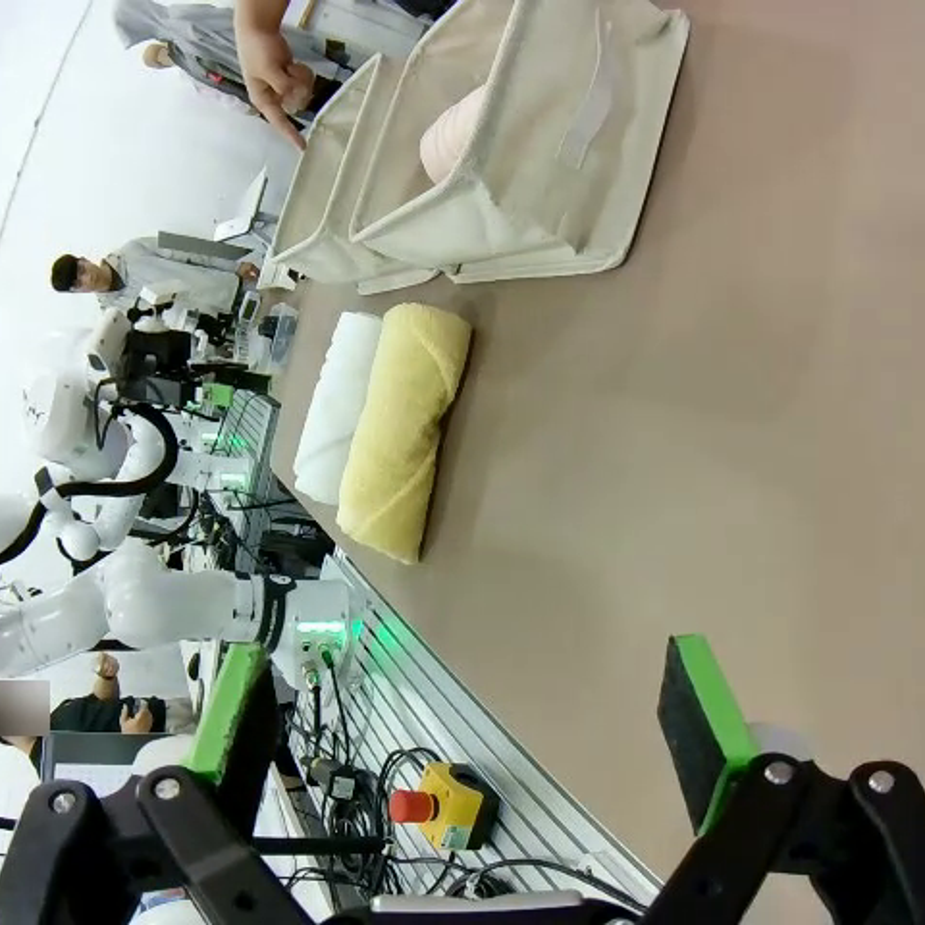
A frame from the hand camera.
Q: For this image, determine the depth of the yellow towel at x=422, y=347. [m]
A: 0.58
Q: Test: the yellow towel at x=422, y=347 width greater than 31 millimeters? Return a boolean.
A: True
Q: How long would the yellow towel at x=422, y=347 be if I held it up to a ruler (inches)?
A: 8
